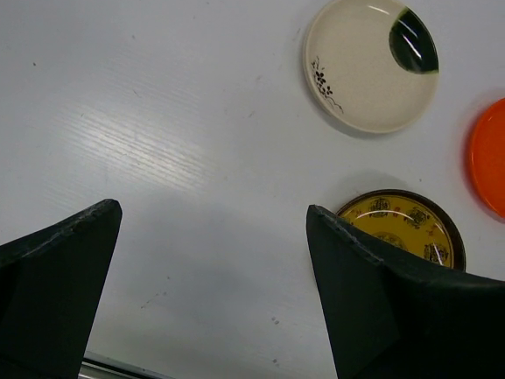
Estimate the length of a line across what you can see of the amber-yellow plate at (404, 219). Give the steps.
Real size ≈ 12.6 cm
Edges: (357, 198), (462, 244)
Size in the image = √((462 − 357)² + (244 − 198)²) = 115 px
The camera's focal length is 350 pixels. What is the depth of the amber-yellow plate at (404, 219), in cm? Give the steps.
Depth = focal length × real size / size in the image = 350 × 12.6 / 115 = 38.3 cm
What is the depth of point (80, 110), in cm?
32.5
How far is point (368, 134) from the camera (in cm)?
37.1
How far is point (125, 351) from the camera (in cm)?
32.0
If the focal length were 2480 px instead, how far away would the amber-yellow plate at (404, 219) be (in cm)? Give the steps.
Depth = focal length × real size / size in the image = 2480 × 12.6 / 115 = 271.7 cm
